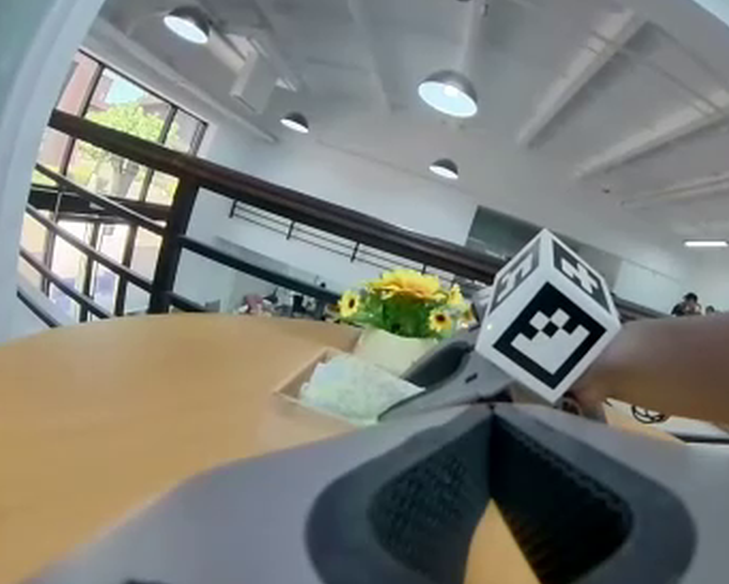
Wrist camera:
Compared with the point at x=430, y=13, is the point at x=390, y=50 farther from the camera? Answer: yep
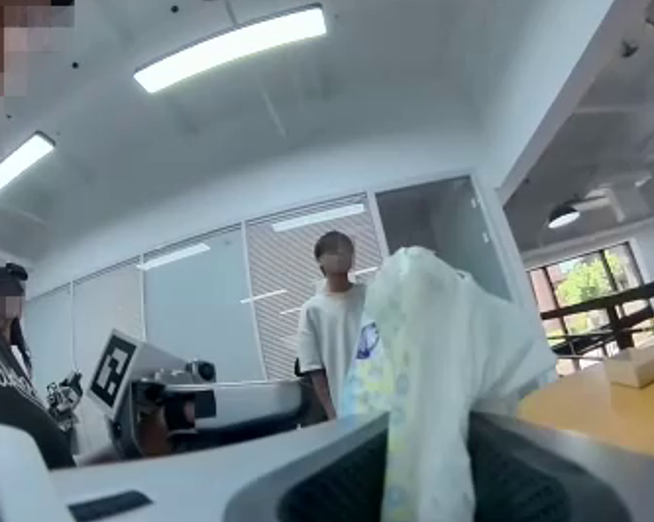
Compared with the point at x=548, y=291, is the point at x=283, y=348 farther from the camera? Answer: nope
